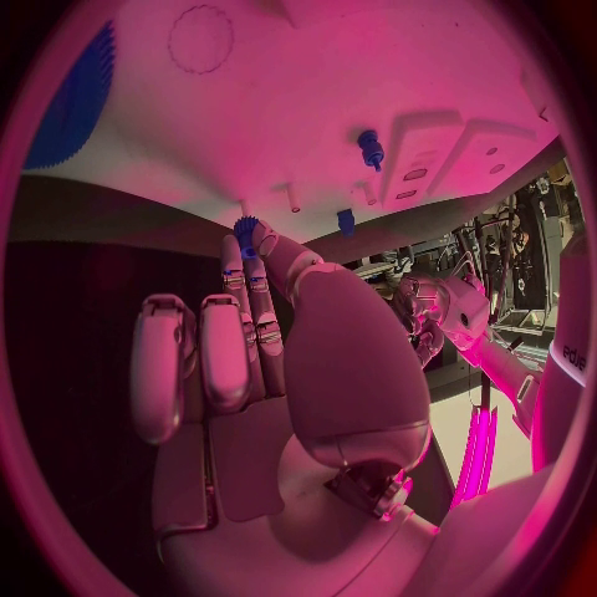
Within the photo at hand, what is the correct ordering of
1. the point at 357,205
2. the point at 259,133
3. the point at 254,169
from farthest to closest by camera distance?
the point at 357,205 > the point at 254,169 > the point at 259,133

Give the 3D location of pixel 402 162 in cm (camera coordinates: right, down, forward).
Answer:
(8.6, -8.6, 10.0)

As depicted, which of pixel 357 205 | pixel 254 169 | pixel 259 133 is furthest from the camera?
pixel 357 205

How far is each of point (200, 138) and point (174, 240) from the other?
0.423 ft

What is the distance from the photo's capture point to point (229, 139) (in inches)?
2.81

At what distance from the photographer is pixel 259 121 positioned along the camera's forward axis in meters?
0.066

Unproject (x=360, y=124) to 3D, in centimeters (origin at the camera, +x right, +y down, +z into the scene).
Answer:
(4.0, -8.4, 7.6)

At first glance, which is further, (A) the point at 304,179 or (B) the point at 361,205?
(B) the point at 361,205

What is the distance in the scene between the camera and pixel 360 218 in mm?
222

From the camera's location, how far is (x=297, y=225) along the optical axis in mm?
209

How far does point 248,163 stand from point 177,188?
0.167ft

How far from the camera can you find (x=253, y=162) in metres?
0.093

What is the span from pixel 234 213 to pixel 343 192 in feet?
0.354

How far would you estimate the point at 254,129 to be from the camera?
0.070m

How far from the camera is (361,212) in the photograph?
204 mm

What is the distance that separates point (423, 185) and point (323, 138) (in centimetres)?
13.1

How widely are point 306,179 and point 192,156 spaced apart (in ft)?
0.283

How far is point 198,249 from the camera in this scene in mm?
196

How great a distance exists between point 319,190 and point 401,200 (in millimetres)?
110

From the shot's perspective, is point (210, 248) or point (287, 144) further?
point (210, 248)

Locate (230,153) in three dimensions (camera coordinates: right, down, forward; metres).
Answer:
(-0.037, -0.068, 0.080)

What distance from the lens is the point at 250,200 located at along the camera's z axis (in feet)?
0.434

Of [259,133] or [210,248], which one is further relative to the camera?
[210,248]
